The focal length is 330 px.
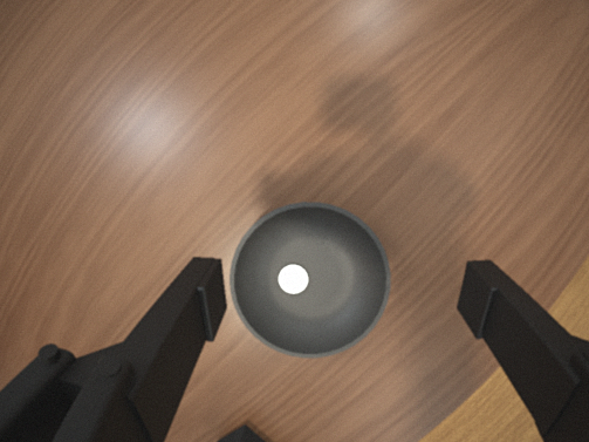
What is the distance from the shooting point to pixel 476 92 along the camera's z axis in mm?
214

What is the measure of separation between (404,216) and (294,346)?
11.7 centimetres

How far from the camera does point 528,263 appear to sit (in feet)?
0.718

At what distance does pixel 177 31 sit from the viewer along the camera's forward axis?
221 mm

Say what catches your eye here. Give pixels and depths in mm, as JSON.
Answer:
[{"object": "bowl", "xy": [331, 285], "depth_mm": 222}, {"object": "coin", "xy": [293, 278], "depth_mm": 221}]

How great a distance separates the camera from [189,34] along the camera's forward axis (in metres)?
0.221

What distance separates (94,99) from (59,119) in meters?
0.041

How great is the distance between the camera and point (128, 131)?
22.7 cm

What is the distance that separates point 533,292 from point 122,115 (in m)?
0.359

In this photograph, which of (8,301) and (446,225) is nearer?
(446,225)

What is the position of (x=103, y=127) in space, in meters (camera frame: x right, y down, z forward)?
(-0.153, -0.073, 0.228)

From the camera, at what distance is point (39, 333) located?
0.242 metres

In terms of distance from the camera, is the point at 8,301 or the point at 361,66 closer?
the point at 361,66

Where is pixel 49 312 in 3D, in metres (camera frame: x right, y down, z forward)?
(-0.225, 0.081, 0.239)

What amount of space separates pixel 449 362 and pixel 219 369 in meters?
0.180

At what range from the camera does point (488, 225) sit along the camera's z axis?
21.9 cm

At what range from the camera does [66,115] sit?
0.229 m
